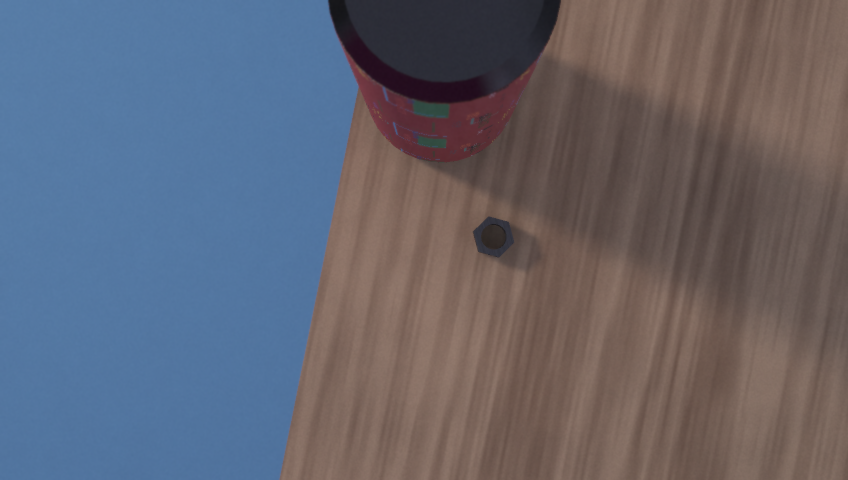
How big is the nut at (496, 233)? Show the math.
Real size ≈ 1.5 cm
Edge pixels: (478, 251), (508, 222)
Size in the image = √((508 − 478)² + (251 − 222)²) = 42 px
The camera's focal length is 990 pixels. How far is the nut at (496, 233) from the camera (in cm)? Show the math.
Depth = focal length × real size / size in the image = 990 × 1.5 / 42 = 35.4 cm
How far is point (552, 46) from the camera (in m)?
0.353
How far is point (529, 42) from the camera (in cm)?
21.9
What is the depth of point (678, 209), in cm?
35.0
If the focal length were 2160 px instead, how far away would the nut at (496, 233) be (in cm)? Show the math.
Depth = focal length × real size / size in the image = 2160 × 1.5 / 42 = 77.1 cm
